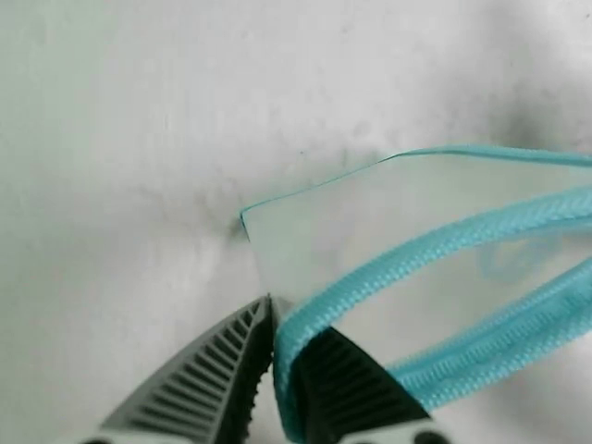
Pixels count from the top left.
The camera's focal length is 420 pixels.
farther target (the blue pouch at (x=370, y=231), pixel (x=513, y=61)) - pixel (x=513, y=61)
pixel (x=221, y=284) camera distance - 30 cm
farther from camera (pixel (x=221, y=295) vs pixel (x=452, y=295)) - pixel (x=221, y=295)
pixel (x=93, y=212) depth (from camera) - 31 cm
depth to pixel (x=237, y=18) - 33 cm
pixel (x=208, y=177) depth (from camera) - 31 cm
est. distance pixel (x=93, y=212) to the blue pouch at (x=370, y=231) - 22 cm
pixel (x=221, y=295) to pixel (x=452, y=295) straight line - 15 cm
